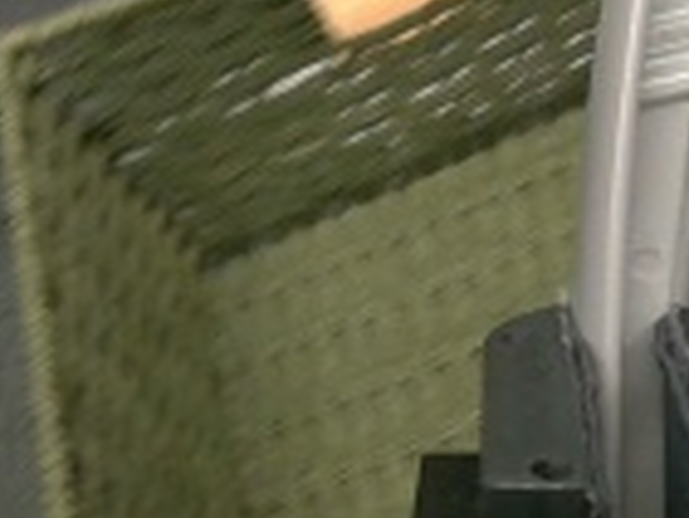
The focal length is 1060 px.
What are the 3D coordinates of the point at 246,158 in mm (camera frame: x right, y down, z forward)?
(-32, -34, 379)

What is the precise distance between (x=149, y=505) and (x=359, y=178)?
158 millimetres

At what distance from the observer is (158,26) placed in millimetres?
339

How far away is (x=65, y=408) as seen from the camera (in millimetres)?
258

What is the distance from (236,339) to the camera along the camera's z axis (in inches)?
15.24

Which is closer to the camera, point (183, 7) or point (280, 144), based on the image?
point (183, 7)

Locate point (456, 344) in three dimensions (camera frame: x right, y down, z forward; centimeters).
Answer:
(3.8, 2.9, 35.4)

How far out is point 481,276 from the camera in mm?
364

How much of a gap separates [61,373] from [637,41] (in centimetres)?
20.3

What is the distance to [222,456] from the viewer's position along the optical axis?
0.348 m

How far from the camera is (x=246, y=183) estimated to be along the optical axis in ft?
1.267

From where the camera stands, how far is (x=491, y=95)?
37.9cm

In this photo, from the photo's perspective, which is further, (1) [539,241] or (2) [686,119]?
(1) [539,241]

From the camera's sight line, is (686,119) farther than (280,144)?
No

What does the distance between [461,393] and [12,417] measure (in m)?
1.036

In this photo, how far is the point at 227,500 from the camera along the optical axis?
0.335 metres

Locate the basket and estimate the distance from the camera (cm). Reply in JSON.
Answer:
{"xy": [280, 339], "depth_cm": 38.1}
